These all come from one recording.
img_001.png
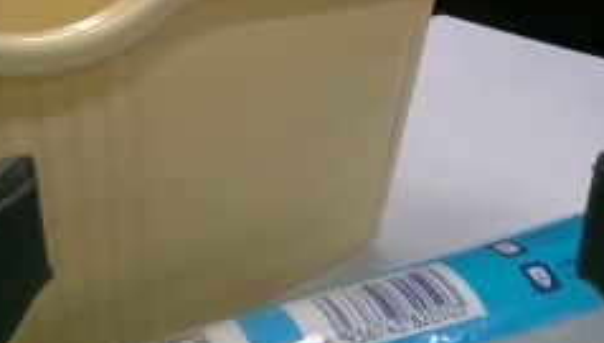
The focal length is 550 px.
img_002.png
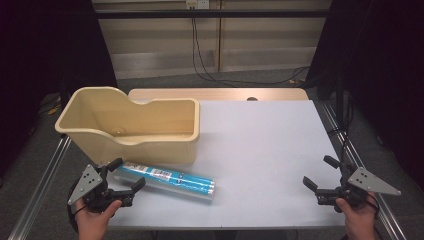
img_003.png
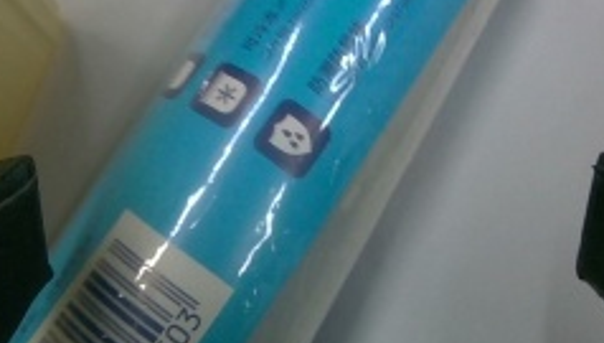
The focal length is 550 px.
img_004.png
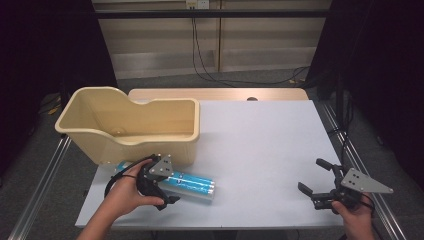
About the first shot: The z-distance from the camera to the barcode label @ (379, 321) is 17.1 centimeters.
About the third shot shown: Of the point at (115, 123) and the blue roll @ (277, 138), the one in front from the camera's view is the blue roll @ (277, 138).
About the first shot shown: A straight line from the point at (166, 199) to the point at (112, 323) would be 5.0 centimeters long.
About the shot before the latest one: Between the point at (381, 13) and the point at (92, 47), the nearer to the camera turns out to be the point at (381, 13).
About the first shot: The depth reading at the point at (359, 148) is 24.6 centimeters.
